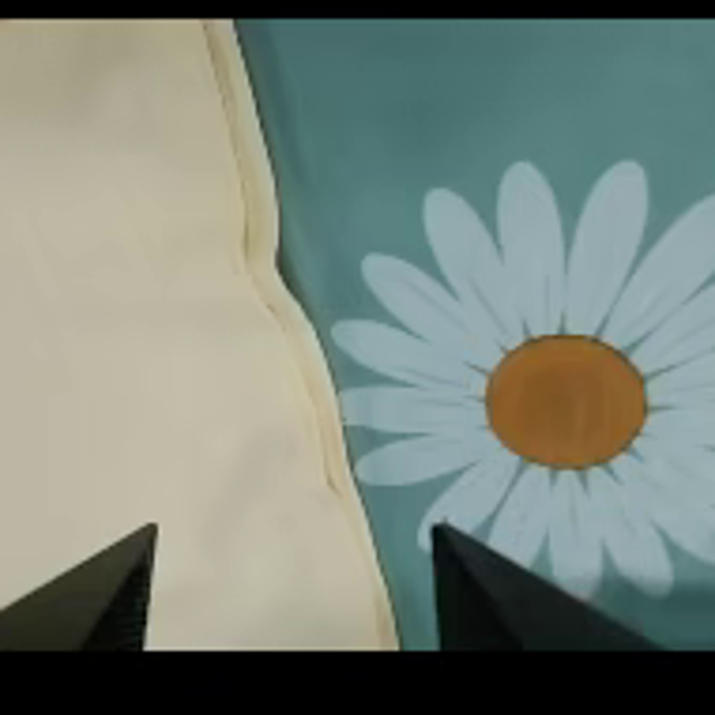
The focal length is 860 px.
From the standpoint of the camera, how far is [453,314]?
0.720 feet

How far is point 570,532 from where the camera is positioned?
24.1cm

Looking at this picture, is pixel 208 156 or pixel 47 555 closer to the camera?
pixel 208 156

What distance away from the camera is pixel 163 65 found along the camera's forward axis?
207 millimetres

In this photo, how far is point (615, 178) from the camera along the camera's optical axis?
19.7cm

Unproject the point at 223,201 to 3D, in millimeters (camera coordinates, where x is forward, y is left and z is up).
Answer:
(219, 34, 40)

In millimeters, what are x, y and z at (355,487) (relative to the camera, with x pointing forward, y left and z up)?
(251, 1, -38)

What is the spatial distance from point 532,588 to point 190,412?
0.414 ft

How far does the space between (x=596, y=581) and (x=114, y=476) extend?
14.8cm

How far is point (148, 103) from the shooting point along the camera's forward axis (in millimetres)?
213

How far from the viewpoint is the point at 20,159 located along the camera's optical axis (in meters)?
0.23

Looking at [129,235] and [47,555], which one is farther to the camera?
[47,555]

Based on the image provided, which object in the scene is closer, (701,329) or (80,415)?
(701,329)

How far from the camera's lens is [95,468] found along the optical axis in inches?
10.62

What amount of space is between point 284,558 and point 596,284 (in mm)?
128

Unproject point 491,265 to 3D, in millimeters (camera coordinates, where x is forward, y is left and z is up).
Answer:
(212, -32, 22)

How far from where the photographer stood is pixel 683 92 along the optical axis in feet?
0.61

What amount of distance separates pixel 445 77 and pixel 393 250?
1.67 inches

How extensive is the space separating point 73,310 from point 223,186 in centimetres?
6.3

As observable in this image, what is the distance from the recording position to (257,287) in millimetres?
228

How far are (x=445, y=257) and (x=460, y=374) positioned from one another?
0.03 meters
